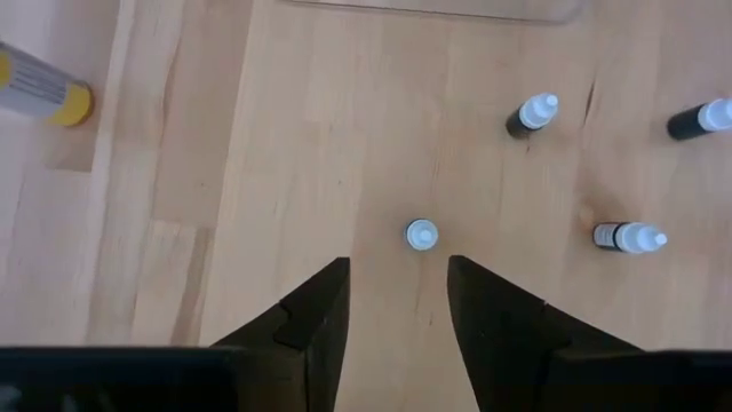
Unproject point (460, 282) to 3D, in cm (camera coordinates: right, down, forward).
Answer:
(2.3, 1.8, 9.3)

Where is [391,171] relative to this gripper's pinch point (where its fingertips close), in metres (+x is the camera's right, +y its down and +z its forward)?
(0.005, -0.046, 0.142)

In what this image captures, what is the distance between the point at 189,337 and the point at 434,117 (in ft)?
0.734

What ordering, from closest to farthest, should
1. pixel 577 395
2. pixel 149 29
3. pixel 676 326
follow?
pixel 577 395 → pixel 676 326 → pixel 149 29

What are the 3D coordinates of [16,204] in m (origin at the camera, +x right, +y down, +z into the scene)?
(-0.248, -0.004, 0.258)

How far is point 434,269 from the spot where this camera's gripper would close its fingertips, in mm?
143

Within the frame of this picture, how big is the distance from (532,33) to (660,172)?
128 millimetres

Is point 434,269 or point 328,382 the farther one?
point 434,269

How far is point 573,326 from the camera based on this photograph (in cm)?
6.5

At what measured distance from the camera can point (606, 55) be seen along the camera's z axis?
25.2 cm

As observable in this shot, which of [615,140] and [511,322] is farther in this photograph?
[615,140]

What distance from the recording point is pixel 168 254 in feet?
0.830

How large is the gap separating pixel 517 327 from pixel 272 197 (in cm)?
21.1

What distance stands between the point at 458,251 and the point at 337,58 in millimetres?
156

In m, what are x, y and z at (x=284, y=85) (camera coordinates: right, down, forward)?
(-0.059, -0.087, 0.257)

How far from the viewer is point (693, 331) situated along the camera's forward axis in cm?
23.9

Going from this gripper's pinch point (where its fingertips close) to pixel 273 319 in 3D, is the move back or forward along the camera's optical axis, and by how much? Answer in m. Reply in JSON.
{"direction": "back", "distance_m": 0.043}

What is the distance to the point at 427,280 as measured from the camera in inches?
9.73

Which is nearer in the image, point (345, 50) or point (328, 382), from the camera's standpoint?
point (328, 382)

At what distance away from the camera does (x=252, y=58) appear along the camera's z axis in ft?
0.850

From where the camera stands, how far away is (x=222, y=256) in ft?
0.826

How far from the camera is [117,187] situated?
25.7cm

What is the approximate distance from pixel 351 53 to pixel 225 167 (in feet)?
0.387

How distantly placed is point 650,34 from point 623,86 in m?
0.041

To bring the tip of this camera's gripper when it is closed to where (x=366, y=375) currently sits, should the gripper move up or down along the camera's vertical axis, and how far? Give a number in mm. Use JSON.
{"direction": "down", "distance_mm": 91}

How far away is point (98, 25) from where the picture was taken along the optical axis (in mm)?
263

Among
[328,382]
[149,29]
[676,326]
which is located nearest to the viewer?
[328,382]
